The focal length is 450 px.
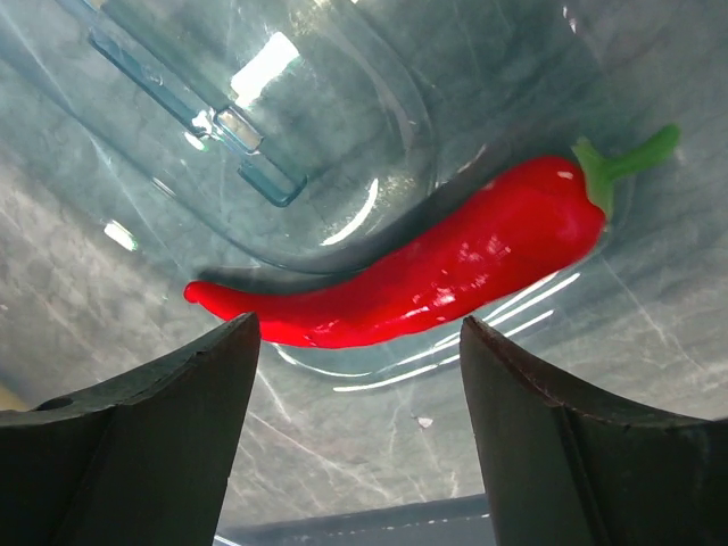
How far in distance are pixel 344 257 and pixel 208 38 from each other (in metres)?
0.084

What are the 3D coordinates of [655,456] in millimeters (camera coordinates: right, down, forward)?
(30, 20, 47)

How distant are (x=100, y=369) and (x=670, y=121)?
1.007ft

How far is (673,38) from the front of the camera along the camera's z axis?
0.105 m

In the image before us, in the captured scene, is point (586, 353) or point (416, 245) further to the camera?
point (586, 353)

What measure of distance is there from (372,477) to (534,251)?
0.688ft

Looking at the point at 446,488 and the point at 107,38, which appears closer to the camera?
the point at 107,38

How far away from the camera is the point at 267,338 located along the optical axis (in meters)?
0.183

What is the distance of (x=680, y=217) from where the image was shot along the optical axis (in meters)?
0.132

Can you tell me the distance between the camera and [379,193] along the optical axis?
15.0 centimetres

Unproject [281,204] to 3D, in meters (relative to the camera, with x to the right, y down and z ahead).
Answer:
(-0.033, -0.024, 0.162)

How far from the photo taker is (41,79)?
15.2 centimetres

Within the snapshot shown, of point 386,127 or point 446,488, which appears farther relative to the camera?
point 446,488

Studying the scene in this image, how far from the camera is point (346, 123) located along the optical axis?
137 mm

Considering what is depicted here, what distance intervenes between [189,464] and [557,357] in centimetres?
14.2

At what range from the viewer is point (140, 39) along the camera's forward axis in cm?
13.5

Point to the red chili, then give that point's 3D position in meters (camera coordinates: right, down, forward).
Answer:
(455, 256), at (0.025, -0.004, 0.136)

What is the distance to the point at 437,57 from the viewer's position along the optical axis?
0.393 feet
